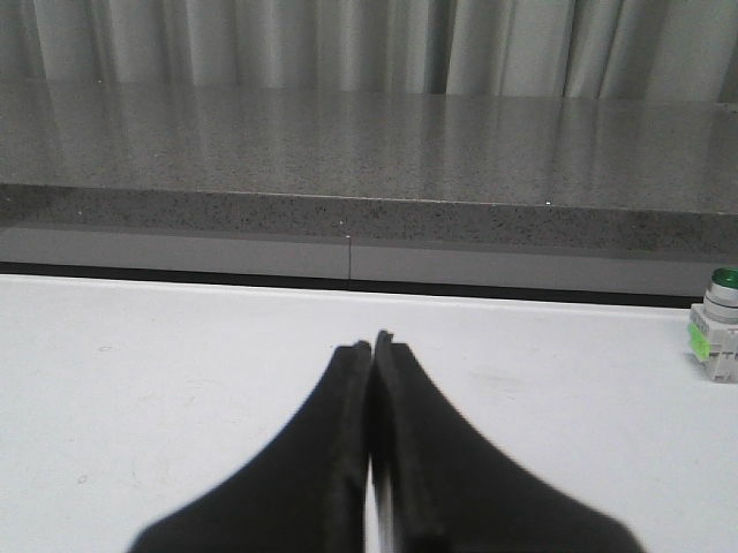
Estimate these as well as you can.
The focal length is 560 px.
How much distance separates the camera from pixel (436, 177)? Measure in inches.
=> 22.2 inches
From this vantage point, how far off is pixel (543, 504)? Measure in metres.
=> 0.064 metres
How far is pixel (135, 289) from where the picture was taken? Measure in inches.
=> 21.4 inches
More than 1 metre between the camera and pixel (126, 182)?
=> no
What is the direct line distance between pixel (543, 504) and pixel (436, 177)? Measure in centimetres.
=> 51.3 centimetres
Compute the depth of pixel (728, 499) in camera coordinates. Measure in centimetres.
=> 32.6 centimetres
